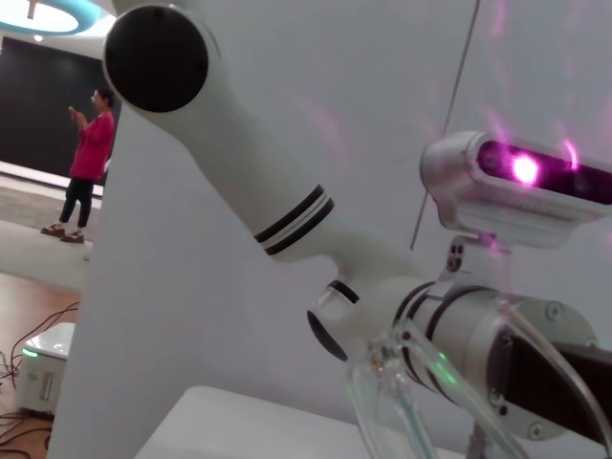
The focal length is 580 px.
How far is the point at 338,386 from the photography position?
715mm

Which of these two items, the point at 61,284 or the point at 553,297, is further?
the point at 61,284

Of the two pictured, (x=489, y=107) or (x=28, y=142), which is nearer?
(x=489, y=107)

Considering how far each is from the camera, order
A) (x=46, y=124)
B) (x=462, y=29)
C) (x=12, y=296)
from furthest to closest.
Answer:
(x=46, y=124) → (x=12, y=296) → (x=462, y=29)

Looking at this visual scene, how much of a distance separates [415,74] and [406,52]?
0.028 metres

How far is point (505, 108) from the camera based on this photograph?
26.90 inches

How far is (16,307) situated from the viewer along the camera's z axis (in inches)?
99.53

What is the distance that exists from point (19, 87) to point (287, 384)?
4.601m

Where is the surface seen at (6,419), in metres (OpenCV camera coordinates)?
(-0.906, 0.556, 1.728)

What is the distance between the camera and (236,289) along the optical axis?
71.3cm

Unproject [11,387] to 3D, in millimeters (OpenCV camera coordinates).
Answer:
(-979, 509, 1905)

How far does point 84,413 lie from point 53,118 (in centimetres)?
430.6

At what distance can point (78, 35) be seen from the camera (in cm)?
448.8

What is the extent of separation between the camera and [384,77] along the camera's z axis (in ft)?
2.253

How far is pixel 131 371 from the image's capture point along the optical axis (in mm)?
728

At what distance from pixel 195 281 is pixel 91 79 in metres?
4.274

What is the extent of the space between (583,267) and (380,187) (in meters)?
0.258

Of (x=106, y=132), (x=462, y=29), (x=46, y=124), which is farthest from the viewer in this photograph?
(x=46, y=124)

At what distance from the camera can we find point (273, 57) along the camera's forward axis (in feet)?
2.266

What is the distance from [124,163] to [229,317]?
228 mm

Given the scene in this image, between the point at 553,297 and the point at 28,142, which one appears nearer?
the point at 553,297

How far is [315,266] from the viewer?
70.5cm

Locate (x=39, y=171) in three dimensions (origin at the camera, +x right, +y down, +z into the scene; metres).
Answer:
(-2.127, -0.469, 4.564)
